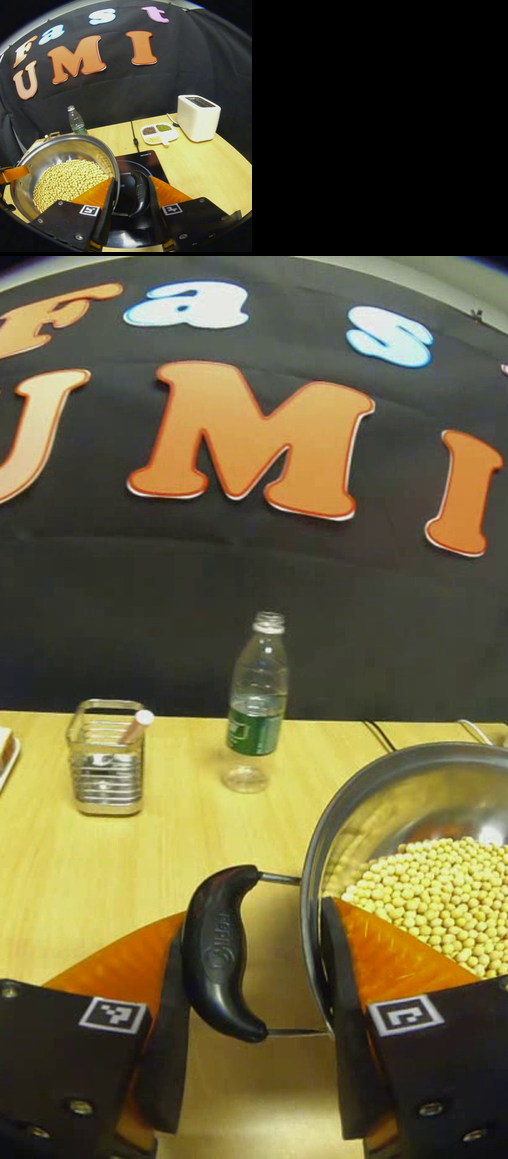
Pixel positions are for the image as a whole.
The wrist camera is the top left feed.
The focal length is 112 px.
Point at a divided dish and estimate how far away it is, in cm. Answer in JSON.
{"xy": [159, 132], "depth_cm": 51.0}
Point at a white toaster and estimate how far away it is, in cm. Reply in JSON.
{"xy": [198, 116], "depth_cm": 34.0}
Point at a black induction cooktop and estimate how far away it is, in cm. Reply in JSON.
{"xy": [146, 159], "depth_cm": 33.8}
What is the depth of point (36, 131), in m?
0.767
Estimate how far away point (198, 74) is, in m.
0.610
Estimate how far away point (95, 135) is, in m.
0.635
